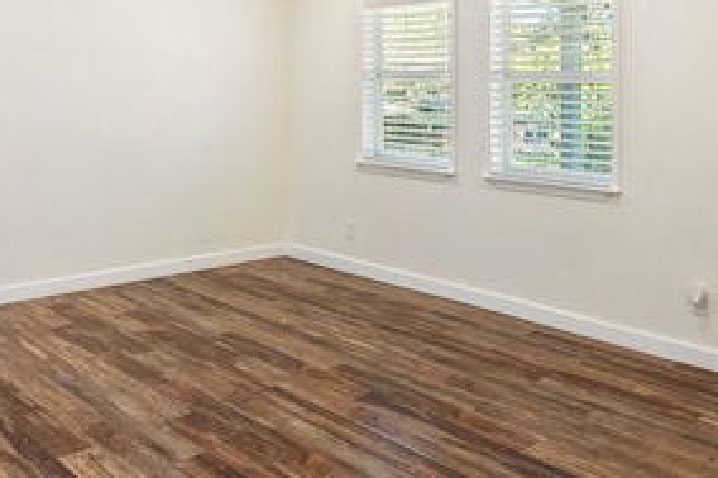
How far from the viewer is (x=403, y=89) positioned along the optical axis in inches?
226

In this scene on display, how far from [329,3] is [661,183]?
10.9 ft

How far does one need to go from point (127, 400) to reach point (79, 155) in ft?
8.17

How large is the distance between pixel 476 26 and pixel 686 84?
1.65 m

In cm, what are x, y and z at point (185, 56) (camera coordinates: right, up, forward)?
(-127, 140, 617)

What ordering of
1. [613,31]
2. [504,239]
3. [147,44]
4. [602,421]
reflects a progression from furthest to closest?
[147,44] → [504,239] → [613,31] → [602,421]

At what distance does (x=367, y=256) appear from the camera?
20.1 feet

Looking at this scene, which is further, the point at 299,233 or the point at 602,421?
the point at 299,233

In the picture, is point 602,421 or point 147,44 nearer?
point 602,421

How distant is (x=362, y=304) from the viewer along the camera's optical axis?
5.34 m

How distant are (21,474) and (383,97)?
11.8 feet

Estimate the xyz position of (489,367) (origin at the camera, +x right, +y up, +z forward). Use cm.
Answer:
(70, -67, 406)

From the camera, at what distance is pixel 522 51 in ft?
15.6

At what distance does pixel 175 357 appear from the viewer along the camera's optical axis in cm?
445

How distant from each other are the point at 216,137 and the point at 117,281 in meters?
1.30

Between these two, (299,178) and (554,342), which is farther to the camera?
(299,178)

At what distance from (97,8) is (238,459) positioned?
3740 millimetres

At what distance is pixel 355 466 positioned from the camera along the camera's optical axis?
310cm

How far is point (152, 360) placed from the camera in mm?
4431

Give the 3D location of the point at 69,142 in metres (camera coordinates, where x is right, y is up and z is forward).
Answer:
(-1.91, 0.68, 5.77)

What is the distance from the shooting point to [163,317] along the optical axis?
5.22 m

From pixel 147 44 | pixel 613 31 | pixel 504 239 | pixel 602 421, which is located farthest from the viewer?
pixel 147 44

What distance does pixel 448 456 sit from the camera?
3125mm
